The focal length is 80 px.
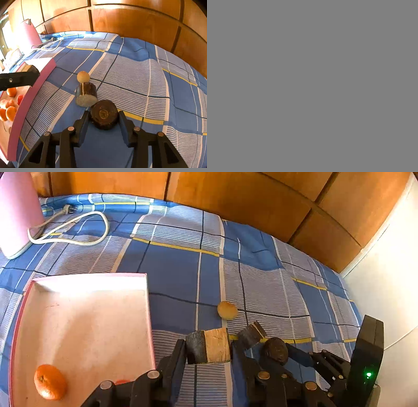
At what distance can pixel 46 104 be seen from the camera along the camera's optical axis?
134 mm

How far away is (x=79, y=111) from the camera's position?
0.427 ft

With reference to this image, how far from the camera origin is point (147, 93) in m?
0.142

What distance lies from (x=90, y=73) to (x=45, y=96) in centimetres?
11.4

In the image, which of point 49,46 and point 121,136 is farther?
point 49,46

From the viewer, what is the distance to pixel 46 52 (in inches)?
11.88

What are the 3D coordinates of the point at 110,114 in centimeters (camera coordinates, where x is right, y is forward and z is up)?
(0.8, 10.3, -3.9)

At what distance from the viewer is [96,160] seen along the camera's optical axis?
0.076m

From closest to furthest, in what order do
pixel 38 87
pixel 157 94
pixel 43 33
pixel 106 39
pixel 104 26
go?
1. pixel 157 94
2. pixel 38 87
3. pixel 106 39
4. pixel 104 26
5. pixel 43 33

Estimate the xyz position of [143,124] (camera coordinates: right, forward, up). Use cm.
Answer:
(6.2, 10.8, -6.2)

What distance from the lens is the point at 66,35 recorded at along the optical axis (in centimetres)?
39.4

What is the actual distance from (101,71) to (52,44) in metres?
0.369

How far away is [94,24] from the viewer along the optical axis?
32.2cm

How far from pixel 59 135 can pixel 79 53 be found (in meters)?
0.238

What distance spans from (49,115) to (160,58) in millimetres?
327

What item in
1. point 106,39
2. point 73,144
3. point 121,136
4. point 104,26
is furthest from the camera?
point 104,26

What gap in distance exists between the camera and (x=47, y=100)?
14.1 cm

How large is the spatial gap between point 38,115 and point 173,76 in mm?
336

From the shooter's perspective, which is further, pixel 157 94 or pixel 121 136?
pixel 157 94

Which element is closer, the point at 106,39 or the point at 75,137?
the point at 75,137

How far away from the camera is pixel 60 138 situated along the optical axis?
61 millimetres

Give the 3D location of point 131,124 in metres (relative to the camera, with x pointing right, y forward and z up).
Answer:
(0.030, 0.079, -0.043)

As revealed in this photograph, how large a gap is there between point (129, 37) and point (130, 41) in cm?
6.6
